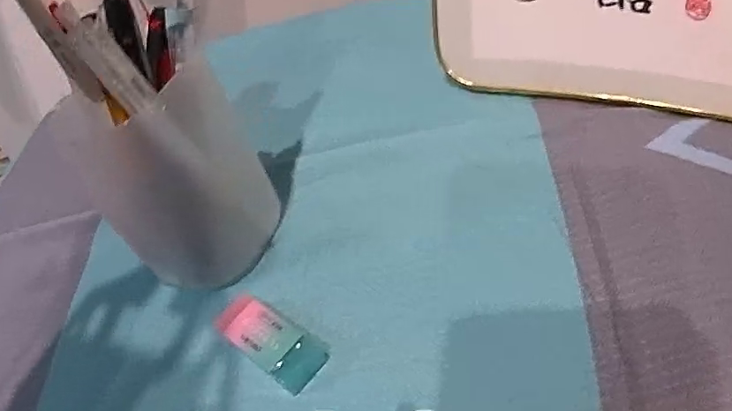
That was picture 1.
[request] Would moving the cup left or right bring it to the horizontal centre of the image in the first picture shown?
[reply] right
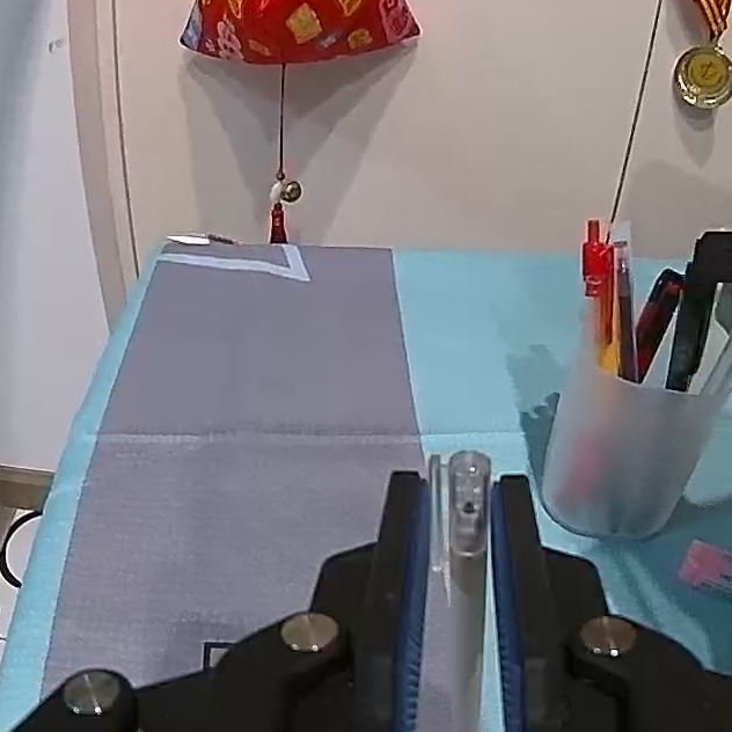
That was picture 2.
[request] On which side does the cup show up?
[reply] right
